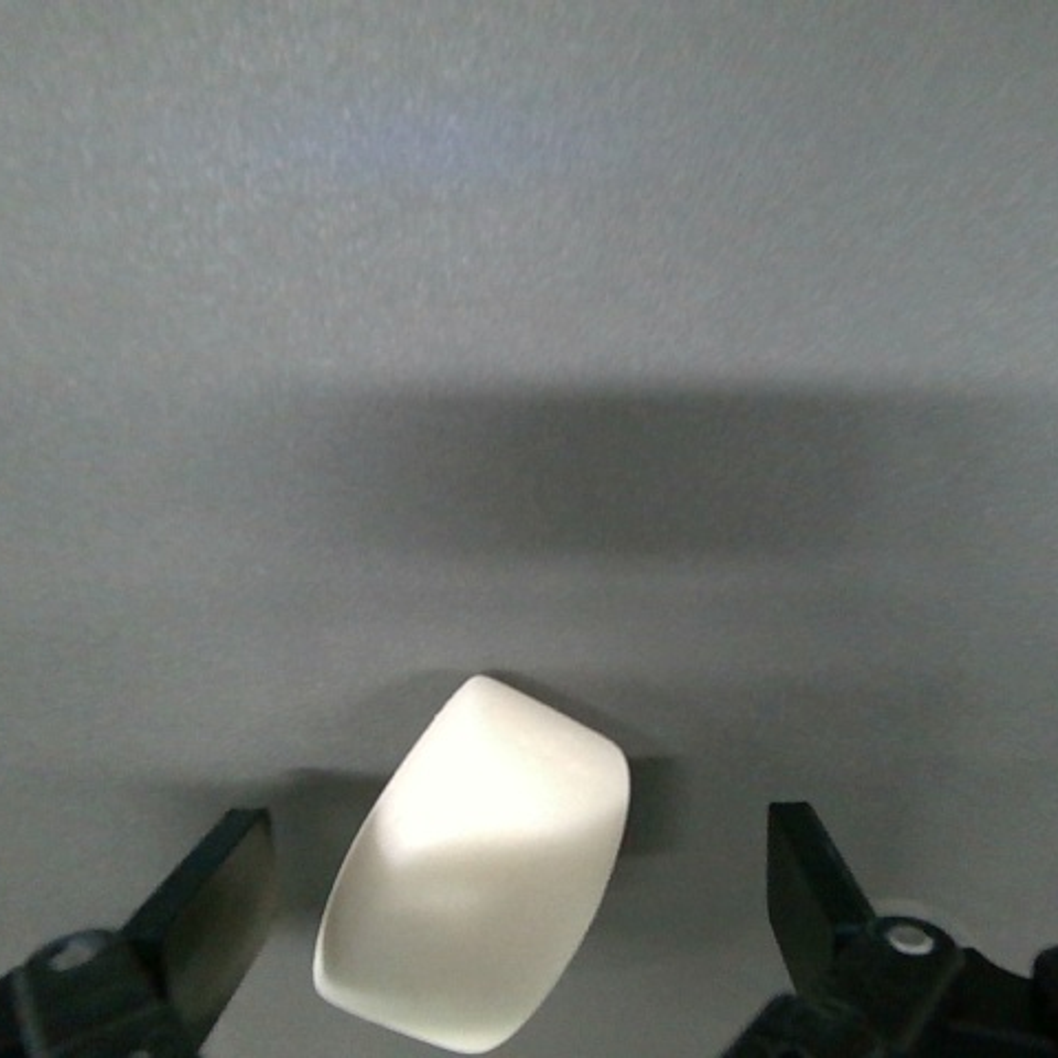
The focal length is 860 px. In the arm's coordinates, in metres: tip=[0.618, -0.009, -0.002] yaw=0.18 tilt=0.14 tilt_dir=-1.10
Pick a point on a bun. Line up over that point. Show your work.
Bun: at (477, 871)
Going straight down, the gripper lands at: (524, 861)
Error right in the picture ≈ -0.007 m
Error up in the picture ≈ 0.013 m
Picture right, in the arm's axes = (cos(yaw), sin(yaw)) = (cos(0.18), sin(0.18)) = (0.984, 0.179)
Picture up, in the arm's axes = (-sin(yaw), cos(yaw)) = (-0.179, 0.984)
Move = error right × picture right + error up × picture up = -0.007 × (0.984, 0.179) + 0.013 × (-0.179, 0.984) = (-0.009, 0.012) m
Target = tip + move = (0.618, -0.009) + (-0.009, 0.012) = (0.609, 0.003) m
Distance to move = √((-0.009)² + 0.012²) = 0.015 m
Lined up before the move (within 0.02 m)? 0.015 < 0.02, so yes
